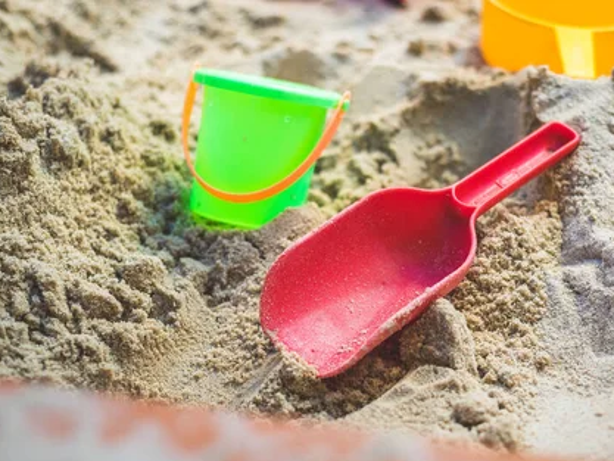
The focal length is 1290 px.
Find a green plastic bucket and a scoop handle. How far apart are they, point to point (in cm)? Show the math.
Green plastic bucket: pixel (255, 145), depth: about 92.6 cm
Scoop handle: pixel (516, 167), depth: about 91.5 cm
Difference across the image: about 18.6 cm
Depth difference = 92.6 - 91.5 = 1.1 cm
Total distance = sqrt(difference across the image^2 + depth difference^2) = sqrt(18.6^2 + 1.1^2) = 18.6 cm
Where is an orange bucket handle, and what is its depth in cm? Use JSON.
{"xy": [277, 184], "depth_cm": 91.7}
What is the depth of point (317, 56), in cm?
109.9
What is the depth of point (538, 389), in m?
0.804
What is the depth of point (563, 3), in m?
1.109
